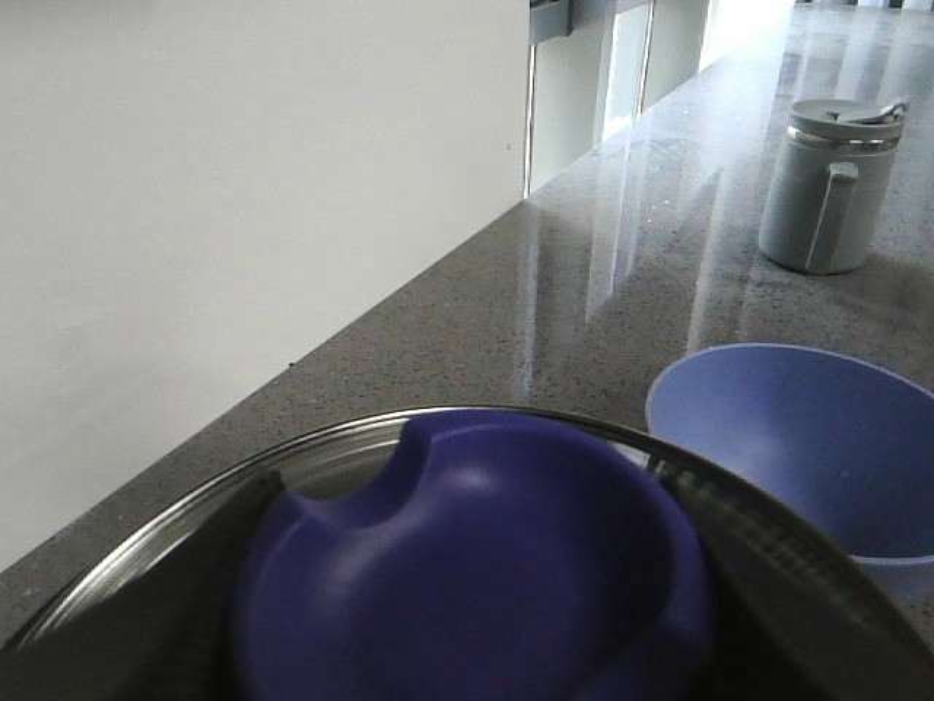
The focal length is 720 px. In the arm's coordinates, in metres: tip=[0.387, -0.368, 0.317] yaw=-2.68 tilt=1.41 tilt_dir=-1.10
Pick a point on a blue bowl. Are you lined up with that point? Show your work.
Blue bowl: pixel (825, 430)
Spot straight below the gripper: (465, 525)
Offset right in the image ≈ 0.194 m
Offset up in the image ≈ 0.232 m
Image right, in the arm's axes = (cos(yaw), sin(yaw)) = (cos(-2.68), sin(-2.68)) = (-0.895, -0.445)
Image up, in the arm's axes = (-sin(yaw), cos(yaw)) = (0.445, -0.895)
Move = offset right * image right + offset up * image up = 0.194 * (-0.895, -0.445) + 0.232 * (0.445, -0.895) = (-0.070, -0.294) m
New position = tip + move = (0.387, -0.368) + (-0.070, -0.294) = (0.317, -0.662) m
Length of the move = sqrt((-0.070)^2 + (-0.294)^2) = 0.302 m
Lined up (within 0.02 m)? 0.302 >= 0.02, so no
